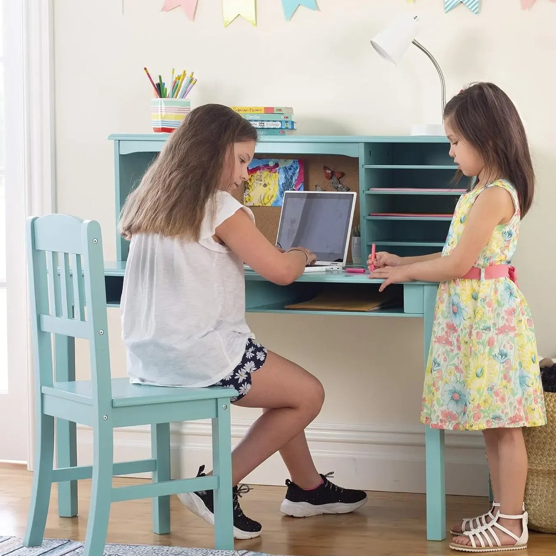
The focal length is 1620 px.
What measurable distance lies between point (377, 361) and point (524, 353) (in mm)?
1181

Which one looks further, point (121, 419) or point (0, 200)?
point (0, 200)

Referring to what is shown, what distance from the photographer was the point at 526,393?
3851mm

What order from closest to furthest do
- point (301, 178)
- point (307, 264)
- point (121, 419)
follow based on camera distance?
1. point (121, 419)
2. point (307, 264)
3. point (301, 178)

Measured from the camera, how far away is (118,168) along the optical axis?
16.0 feet

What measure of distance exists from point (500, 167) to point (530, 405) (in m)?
0.57

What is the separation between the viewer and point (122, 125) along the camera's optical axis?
5.29 meters

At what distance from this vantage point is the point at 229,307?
388 centimetres

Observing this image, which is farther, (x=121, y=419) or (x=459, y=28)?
(x=459, y=28)

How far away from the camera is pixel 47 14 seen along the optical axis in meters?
5.29

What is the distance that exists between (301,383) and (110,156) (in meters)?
1.58

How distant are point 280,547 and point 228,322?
0.58 metres

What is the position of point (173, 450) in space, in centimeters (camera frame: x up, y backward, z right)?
(-56, -528, -34)

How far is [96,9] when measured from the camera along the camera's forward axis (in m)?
5.27

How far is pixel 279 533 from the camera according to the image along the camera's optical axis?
4.19 metres

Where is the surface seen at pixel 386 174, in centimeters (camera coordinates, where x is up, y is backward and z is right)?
(31, -484, 32)

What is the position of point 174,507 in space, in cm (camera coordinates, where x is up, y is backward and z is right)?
(-66, -467, -30)

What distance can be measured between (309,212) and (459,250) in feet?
3.18

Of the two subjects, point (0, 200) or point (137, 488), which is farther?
point (0, 200)

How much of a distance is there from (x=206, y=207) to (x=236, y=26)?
1453 mm

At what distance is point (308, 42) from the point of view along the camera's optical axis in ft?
16.3

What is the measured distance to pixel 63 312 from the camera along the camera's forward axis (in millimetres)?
3721

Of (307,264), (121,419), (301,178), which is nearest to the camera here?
(121,419)
